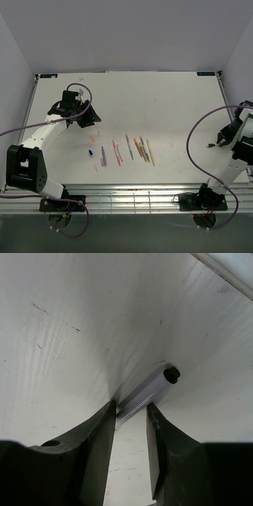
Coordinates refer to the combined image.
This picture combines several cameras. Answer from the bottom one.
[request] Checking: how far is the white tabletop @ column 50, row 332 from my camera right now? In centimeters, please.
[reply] 10.6 cm
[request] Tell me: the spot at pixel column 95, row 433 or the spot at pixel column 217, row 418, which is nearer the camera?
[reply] The spot at pixel column 95, row 433
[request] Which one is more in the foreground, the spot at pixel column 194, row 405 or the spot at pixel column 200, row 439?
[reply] The spot at pixel column 194, row 405
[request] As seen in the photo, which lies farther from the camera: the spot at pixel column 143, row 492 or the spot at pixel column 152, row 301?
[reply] The spot at pixel column 143, row 492
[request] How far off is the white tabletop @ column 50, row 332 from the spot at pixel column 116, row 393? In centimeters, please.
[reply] 5.7 cm
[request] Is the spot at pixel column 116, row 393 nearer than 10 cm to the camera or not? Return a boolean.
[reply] False
